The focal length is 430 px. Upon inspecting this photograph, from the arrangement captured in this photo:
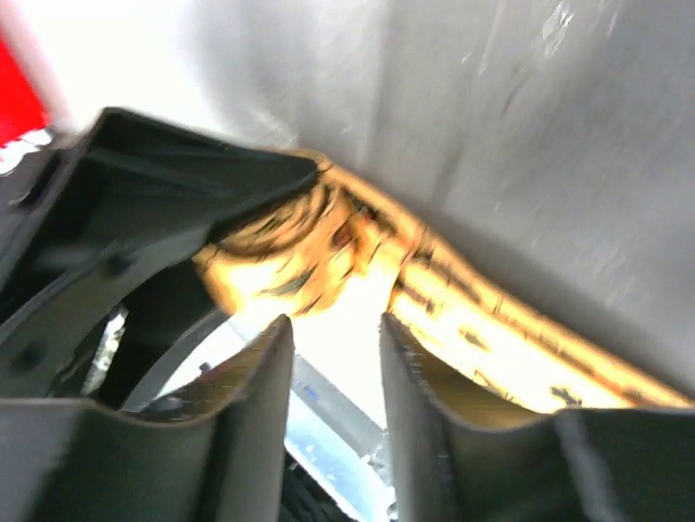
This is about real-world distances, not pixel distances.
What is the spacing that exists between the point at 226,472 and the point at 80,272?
0.277ft

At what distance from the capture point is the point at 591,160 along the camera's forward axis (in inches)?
3.71

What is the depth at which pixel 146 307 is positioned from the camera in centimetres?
17.4

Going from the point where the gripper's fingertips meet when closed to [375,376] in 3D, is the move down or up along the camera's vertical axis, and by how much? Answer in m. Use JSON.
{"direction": "down", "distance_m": 0.051}

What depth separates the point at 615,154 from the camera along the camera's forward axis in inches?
3.55

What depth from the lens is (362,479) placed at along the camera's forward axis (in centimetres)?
48.3

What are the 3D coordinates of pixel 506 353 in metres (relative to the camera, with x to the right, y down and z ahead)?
(0.055, 0.031, 0.145)

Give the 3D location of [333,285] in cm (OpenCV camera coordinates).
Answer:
(-0.5, 0.8, 17.4)

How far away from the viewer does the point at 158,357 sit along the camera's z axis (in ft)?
0.539

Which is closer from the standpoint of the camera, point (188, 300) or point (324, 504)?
point (188, 300)

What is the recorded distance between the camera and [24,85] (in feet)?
1.519

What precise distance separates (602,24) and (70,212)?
14.8 centimetres

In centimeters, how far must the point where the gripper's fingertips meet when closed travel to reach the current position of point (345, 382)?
18.7

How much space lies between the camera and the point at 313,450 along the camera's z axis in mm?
600

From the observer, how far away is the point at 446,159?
123 millimetres

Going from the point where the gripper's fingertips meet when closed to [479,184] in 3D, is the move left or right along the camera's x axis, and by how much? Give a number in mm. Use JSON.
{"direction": "right", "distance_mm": 41}

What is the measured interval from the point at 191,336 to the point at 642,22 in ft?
0.555

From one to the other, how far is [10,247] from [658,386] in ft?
0.602

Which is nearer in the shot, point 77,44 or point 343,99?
point 343,99

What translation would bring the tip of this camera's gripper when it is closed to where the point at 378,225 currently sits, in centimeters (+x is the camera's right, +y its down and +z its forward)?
(1.5, -3.5, 1.0)

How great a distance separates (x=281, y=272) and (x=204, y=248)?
0.029m

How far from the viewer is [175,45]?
193 mm

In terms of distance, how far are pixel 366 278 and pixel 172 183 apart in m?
0.085

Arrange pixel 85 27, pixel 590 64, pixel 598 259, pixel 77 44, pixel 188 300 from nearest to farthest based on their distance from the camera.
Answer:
pixel 590 64, pixel 598 259, pixel 188 300, pixel 85 27, pixel 77 44

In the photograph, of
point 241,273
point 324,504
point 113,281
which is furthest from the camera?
point 324,504

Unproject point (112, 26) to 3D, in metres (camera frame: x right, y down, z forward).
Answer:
(-0.128, -0.130, 0.229)
